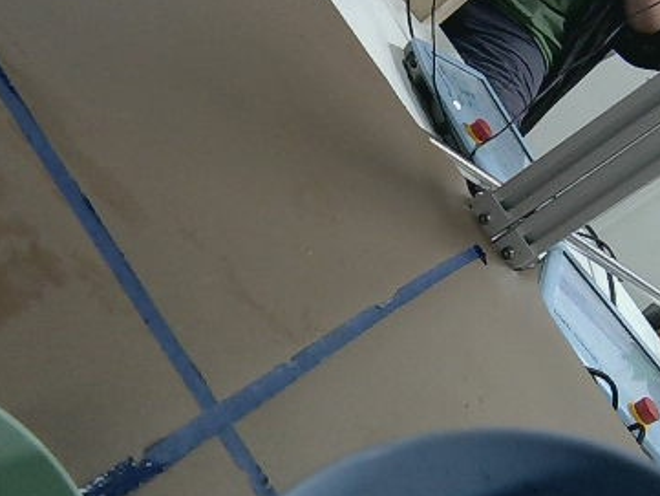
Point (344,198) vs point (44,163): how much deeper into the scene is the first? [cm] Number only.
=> 17.8
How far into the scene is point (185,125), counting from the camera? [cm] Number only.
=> 43.2
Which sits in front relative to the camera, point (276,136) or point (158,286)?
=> point (158,286)
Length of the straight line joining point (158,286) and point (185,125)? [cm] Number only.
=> 11.4
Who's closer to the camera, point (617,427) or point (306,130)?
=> point (306,130)
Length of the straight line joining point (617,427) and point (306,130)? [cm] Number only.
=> 33.9
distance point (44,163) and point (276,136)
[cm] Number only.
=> 18.0
